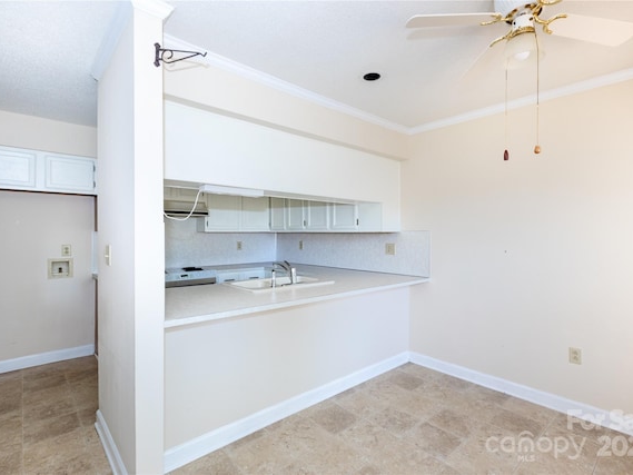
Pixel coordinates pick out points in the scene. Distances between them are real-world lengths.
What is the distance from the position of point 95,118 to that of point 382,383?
135 inches

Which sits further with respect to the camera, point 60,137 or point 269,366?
point 60,137

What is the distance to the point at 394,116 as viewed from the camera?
295 centimetres

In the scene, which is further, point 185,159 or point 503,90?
point 503,90

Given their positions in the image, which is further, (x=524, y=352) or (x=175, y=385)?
(x=524, y=352)

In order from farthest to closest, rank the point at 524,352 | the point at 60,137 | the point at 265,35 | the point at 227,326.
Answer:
the point at 60,137, the point at 524,352, the point at 227,326, the point at 265,35

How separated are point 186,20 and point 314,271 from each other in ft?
8.68

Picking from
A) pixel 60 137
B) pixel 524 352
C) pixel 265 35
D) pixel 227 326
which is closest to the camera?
pixel 265 35

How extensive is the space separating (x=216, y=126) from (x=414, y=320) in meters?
2.54

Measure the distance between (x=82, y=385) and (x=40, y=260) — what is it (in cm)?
130

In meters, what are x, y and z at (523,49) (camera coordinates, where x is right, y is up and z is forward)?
(0.87, 0.79, 1.40)

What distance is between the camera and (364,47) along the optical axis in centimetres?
187

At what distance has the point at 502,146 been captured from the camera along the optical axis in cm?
273

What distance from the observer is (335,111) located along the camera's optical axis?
8.72 feet

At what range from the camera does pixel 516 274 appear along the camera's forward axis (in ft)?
8.69

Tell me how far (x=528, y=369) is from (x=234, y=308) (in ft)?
7.59

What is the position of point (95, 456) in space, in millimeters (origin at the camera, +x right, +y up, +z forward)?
(-1283, -1273, 2008)

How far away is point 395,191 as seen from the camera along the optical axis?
3392 millimetres

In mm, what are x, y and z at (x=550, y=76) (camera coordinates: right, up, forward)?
(1554, 1071, 2208)

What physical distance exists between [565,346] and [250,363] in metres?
2.26

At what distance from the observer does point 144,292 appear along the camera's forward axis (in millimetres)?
1577

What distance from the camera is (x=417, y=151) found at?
3295 mm

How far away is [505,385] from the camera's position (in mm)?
2716
